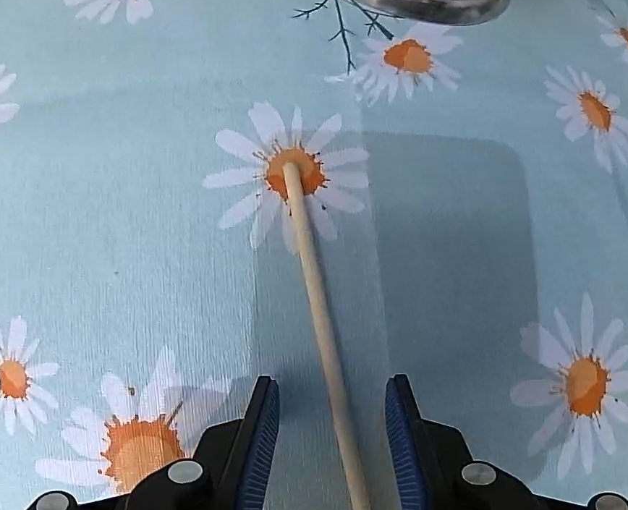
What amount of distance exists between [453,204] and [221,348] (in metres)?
0.094

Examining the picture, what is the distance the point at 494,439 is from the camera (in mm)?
132

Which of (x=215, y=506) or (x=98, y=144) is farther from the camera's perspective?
(x=98, y=144)

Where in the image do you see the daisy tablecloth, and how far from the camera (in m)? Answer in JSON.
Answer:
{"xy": [59, 244], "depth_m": 0.133}

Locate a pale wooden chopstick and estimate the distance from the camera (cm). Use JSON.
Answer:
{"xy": [316, 302], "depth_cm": 13.8}

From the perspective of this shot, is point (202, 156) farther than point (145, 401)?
Yes

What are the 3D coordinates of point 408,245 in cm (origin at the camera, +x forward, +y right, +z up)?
(14.8, 3.2, 0.3)

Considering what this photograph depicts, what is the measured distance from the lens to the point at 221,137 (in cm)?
15.1

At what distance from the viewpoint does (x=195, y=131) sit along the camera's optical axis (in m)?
0.151

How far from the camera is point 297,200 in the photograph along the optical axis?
0.144 metres

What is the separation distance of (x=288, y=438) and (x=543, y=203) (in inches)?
5.13

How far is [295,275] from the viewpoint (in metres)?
0.140

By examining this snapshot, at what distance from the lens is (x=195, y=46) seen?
0.162m

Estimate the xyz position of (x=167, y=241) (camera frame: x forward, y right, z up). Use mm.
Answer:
(138, -47, 4)

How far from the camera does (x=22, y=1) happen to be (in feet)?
0.531

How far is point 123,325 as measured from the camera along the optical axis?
0.129m

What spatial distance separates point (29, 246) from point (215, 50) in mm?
102

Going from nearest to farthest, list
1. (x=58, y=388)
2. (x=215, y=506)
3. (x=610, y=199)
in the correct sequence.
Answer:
(x=215, y=506), (x=58, y=388), (x=610, y=199)

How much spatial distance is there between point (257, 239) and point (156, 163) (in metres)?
0.045
